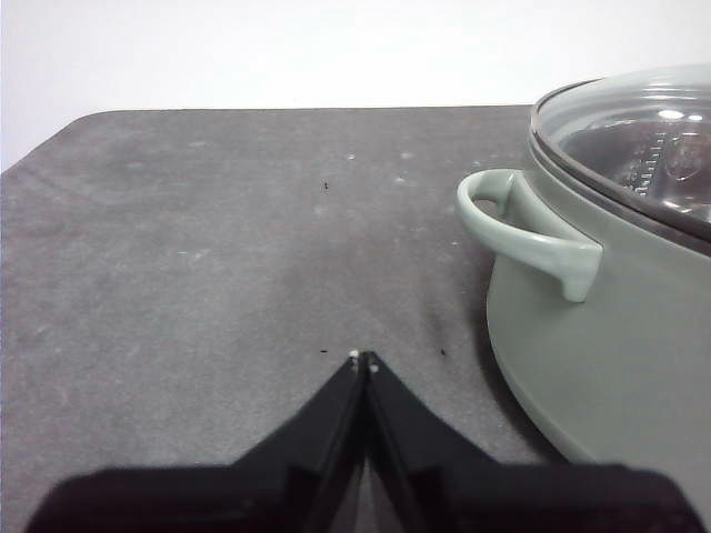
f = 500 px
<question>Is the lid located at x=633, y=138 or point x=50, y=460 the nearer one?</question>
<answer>Point x=50, y=460 is in front.</answer>
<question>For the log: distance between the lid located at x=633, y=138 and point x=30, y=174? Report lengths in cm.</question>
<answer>approx 56.3 centimeters</answer>
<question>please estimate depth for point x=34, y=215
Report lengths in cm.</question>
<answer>Roughly 45.8 centimeters from the viewpoint.</answer>
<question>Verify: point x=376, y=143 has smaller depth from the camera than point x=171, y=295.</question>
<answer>No</answer>
